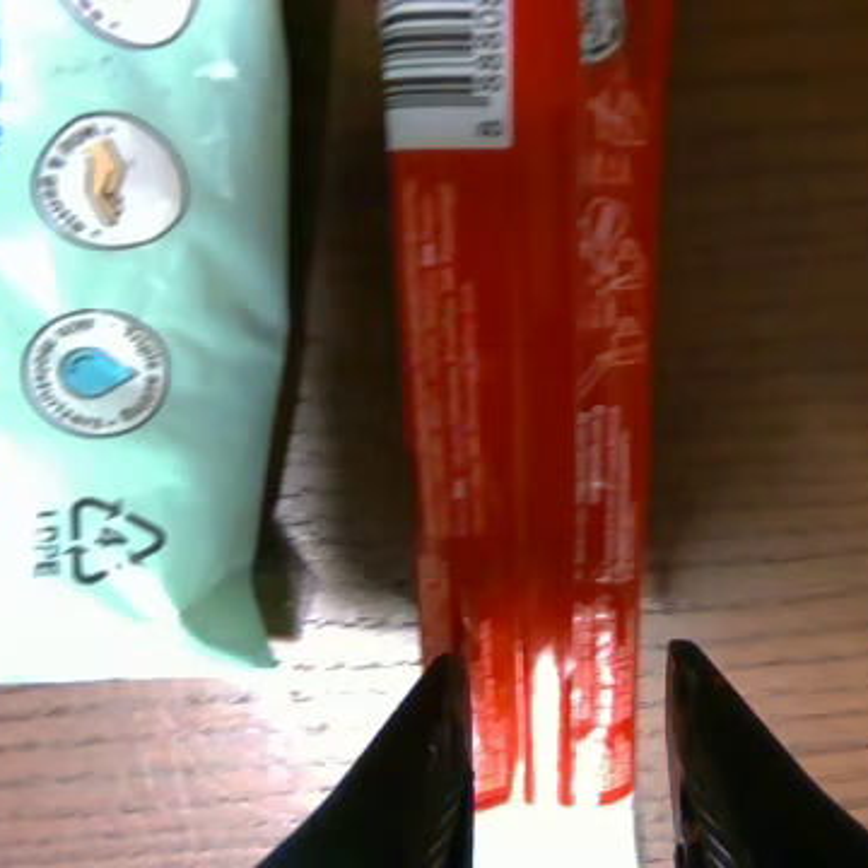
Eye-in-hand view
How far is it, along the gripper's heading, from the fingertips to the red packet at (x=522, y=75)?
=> Approximately 0.4 in.
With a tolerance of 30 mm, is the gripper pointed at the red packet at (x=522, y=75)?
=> No.
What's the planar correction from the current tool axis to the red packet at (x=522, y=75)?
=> Left by 0.1 in and up by 2.8 in.
